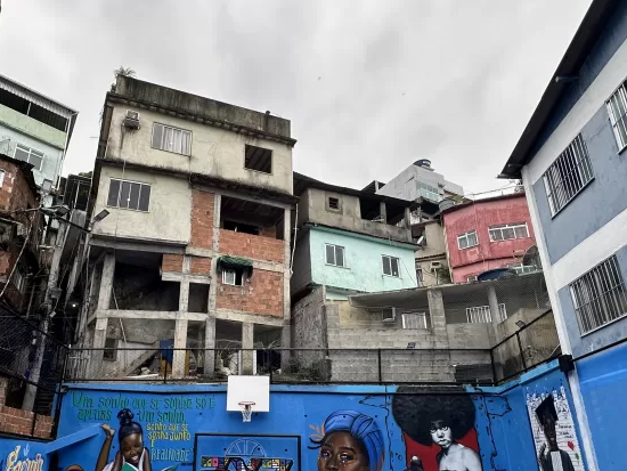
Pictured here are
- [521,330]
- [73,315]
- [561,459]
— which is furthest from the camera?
[73,315]

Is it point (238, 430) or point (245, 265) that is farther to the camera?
point (245, 265)

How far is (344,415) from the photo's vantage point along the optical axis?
48.3 feet

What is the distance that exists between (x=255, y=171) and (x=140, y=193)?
6.04 m

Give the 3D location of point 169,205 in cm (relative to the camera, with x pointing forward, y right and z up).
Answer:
(2069, -653, 129)

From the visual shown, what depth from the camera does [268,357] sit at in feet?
62.3

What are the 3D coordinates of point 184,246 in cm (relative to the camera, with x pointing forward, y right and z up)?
(2010, -572, -52)

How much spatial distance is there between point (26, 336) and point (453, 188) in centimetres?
4345

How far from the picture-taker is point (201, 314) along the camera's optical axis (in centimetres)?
1964

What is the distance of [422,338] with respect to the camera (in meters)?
20.5

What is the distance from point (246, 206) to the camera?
929 inches

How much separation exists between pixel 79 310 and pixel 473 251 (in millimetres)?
24441

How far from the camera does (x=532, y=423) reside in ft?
43.8

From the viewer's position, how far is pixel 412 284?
88.4 ft

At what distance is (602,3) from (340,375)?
39.1 feet

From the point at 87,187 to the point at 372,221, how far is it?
16388 millimetres

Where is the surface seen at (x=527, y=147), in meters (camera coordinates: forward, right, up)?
(14.50, 5.72, 2.30)

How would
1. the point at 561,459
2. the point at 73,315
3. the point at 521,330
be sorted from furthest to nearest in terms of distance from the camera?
the point at 73,315 → the point at 521,330 → the point at 561,459

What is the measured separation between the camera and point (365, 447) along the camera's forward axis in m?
14.4

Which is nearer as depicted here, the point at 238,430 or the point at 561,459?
the point at 561,459

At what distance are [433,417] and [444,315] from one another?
25.9ft

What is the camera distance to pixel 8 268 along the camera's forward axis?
660 inches

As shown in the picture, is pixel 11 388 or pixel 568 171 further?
pixel 11 388
